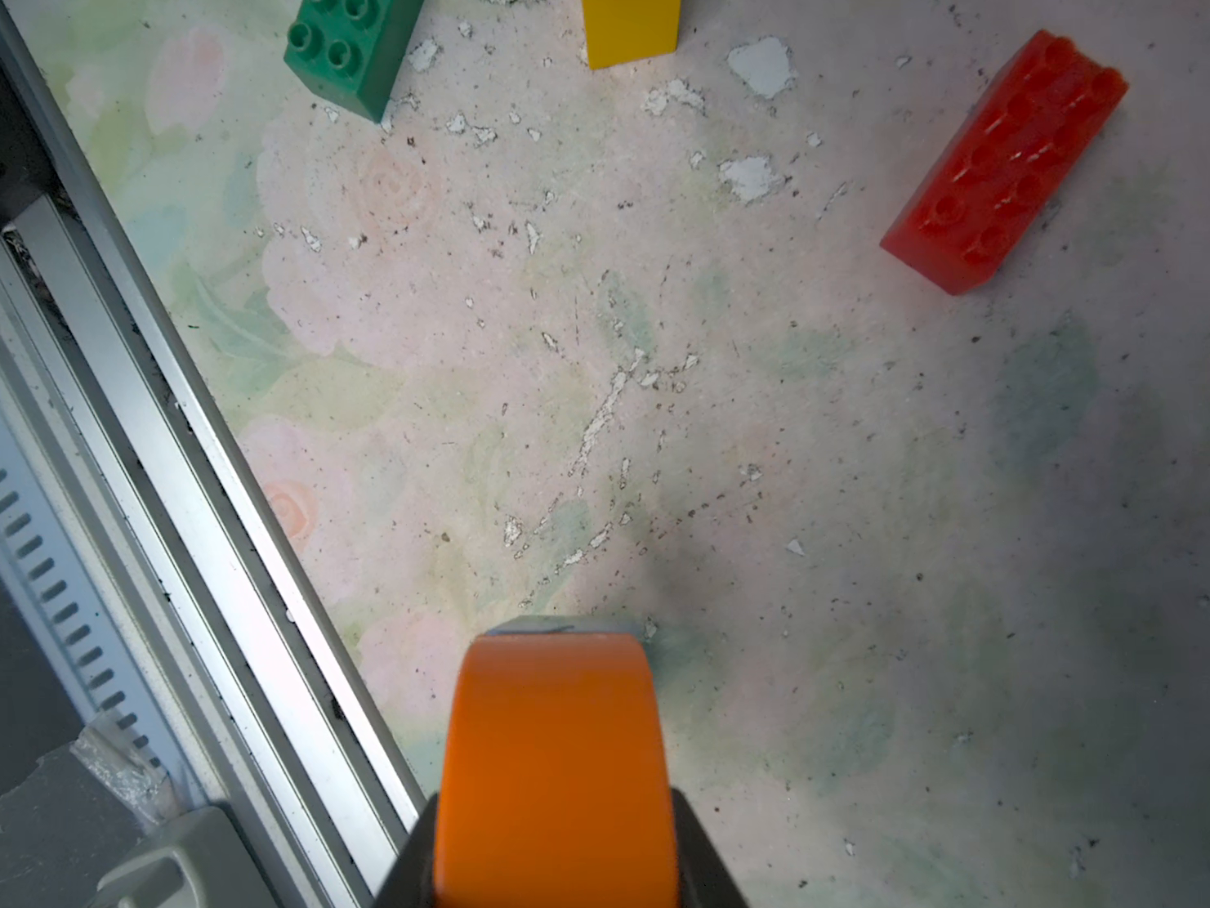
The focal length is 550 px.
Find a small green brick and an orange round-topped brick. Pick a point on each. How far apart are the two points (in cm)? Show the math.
Small green brick: pixel (347, 41), depth ≈ 19.3 cm
Orange round-topped brick: pixel (554, 868), depth ≈ 7.0 cm
Difference across the image ≈ 20.5 cm
Depth difference = 19.3 - 7.0 = 12.3 cm
Distance = sqrt(difference across the image^2 + depth difference^2) = sqrt(20.5^2 + 12.3^2) = 23.9 cm
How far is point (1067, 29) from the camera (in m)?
0.184
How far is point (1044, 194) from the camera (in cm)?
17.0
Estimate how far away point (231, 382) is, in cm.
23.7
